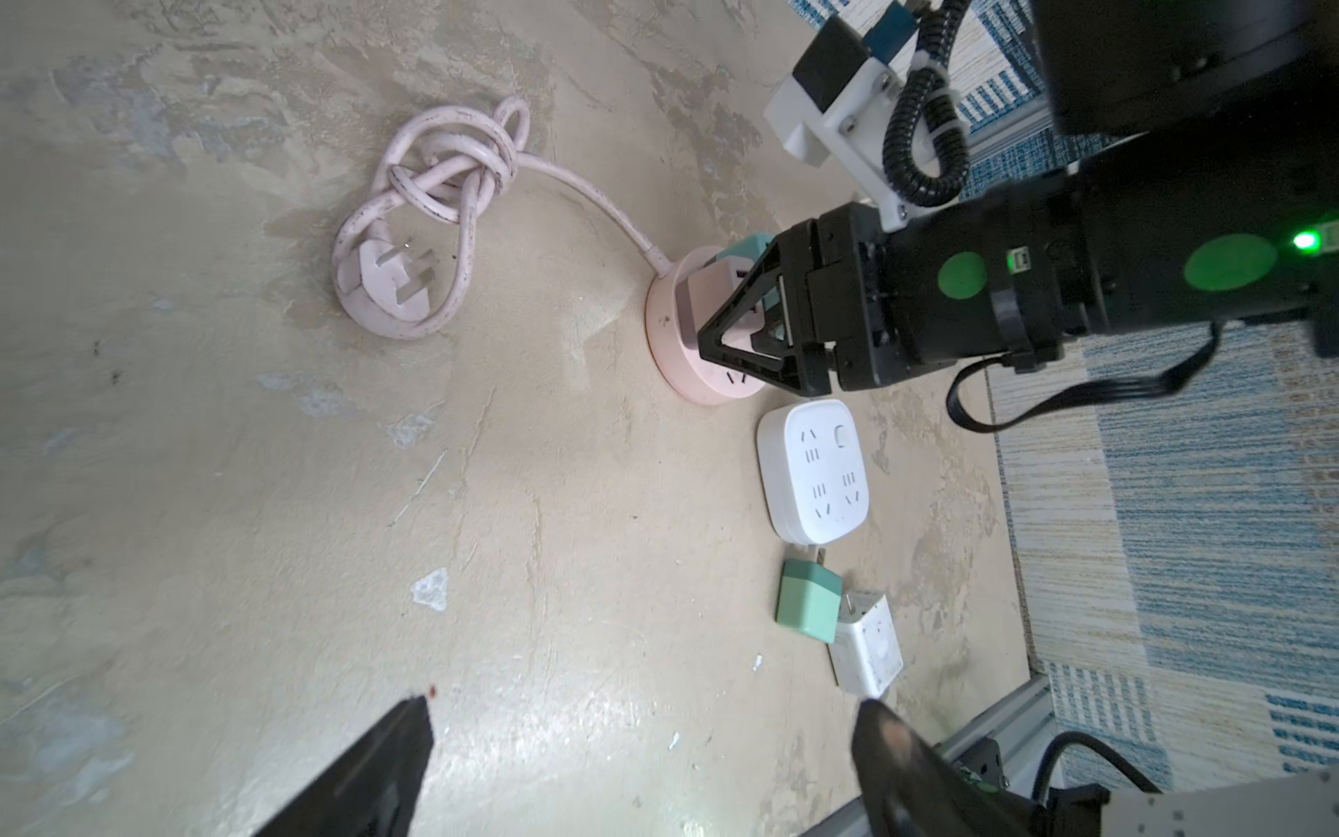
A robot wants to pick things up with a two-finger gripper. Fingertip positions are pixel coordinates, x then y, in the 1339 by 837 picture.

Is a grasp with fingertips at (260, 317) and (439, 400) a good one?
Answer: No

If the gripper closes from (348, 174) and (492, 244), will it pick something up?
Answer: Yes

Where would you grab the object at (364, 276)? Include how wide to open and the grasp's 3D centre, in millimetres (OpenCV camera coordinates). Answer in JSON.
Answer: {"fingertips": [[336, 188], [486, 275]], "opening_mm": 71, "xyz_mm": [-110, -77, 228]}

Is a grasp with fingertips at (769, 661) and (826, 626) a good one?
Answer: No

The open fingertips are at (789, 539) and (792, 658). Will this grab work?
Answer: No

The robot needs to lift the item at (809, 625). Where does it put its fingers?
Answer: [[792, 653], [810, 552]]

